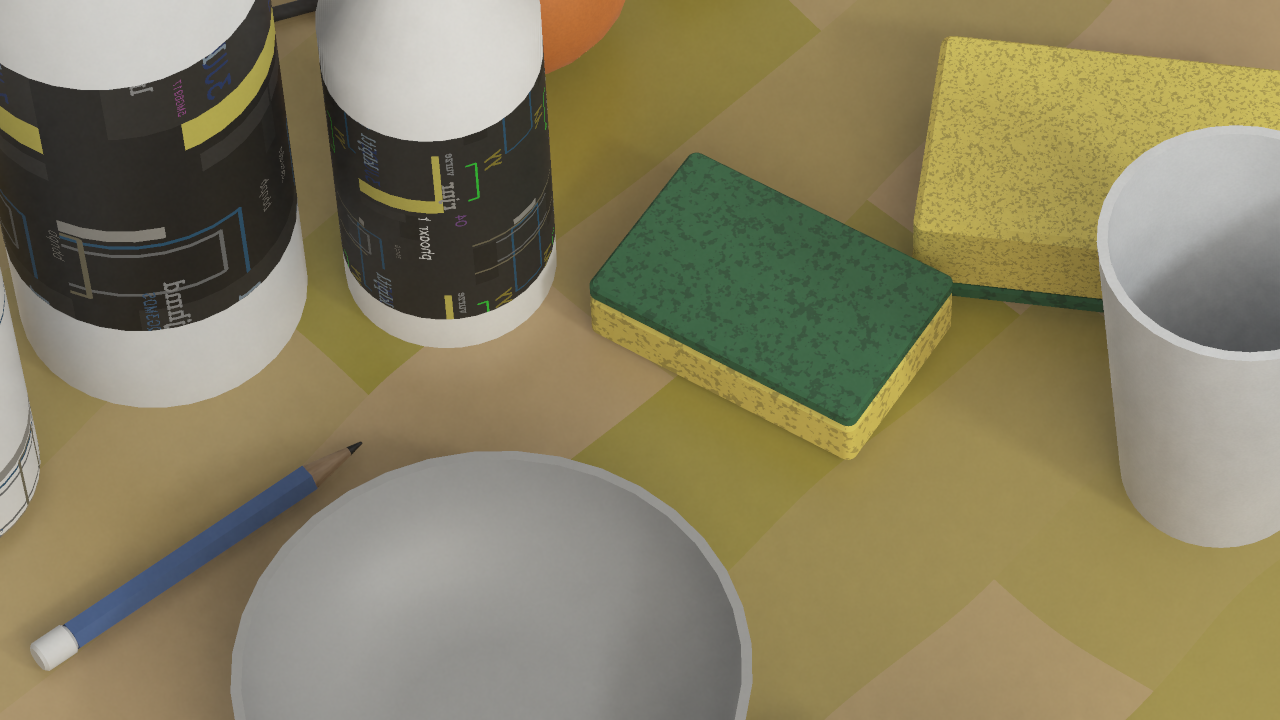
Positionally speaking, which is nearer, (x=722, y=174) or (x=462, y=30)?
(x=462, y=30)

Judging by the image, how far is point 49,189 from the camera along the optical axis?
4.841 ft

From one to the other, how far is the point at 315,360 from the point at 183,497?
61 mm

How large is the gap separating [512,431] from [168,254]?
0.402 feet

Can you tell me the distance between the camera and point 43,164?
1.466 meters

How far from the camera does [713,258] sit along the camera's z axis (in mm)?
1554

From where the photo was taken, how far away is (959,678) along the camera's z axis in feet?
4.911

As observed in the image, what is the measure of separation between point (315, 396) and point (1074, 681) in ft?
0.803

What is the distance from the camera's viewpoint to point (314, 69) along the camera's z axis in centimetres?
163.0

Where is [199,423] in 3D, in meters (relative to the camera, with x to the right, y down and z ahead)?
(-0.131, 0.019, 1.554)

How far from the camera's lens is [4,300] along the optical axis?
57.95 inches

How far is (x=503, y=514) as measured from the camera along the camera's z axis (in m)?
1.508

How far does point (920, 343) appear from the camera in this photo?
1.545 meters

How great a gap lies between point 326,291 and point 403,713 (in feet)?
0.506

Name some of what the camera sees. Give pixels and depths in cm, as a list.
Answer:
- pencil (184,560): 151.6 cm

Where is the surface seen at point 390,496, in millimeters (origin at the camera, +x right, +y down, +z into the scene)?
(-72, 39, 1499)

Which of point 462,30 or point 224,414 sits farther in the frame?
point 224,414
